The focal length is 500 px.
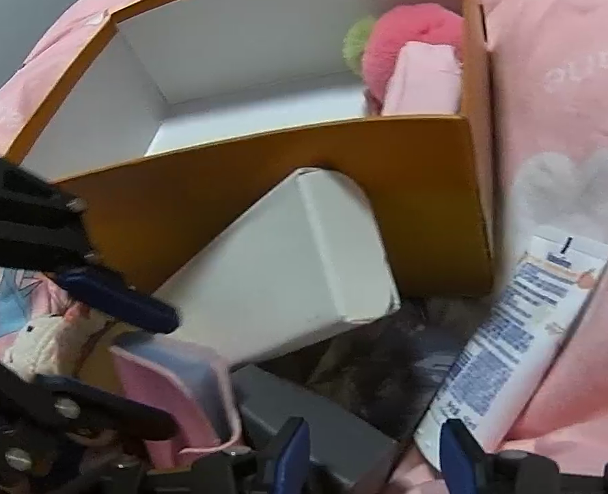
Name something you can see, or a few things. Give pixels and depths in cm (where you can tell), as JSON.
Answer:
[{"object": "grey box", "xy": [317, 430]}, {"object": "white tube", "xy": [515, 341], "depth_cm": 19.2}]

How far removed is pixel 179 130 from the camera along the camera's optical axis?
44.8cm

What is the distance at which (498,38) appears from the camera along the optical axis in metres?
0.33

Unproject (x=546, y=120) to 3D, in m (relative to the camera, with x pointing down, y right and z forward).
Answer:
(-0.066, 0.118, 0.230)

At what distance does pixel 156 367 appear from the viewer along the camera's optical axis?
194 mm

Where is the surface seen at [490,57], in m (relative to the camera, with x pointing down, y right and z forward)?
(-0.133, 0.122, 0.316)

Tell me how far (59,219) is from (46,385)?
0.08 meters

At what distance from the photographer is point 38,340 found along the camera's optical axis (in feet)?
0.86

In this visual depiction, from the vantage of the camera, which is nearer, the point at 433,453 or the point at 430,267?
the point at 433,453

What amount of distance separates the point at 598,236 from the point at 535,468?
0.432 ft

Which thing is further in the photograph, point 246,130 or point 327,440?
point 246,130

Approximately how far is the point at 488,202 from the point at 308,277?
0.307 feet

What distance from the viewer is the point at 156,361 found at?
0.20 metres

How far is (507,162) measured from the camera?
0.829ft

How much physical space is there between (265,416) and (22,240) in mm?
121

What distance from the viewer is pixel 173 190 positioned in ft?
0.75

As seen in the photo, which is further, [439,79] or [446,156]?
[439,79]

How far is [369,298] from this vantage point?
0.18 m
